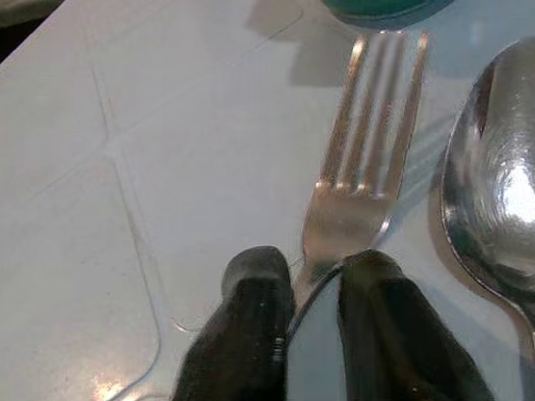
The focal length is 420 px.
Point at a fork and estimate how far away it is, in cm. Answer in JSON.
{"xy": [349, 212], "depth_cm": 11.6}
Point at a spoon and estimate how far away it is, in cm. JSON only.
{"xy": [523, 184], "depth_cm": 9.6}
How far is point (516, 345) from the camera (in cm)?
8.9
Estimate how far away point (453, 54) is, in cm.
14.3
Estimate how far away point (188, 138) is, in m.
0.162
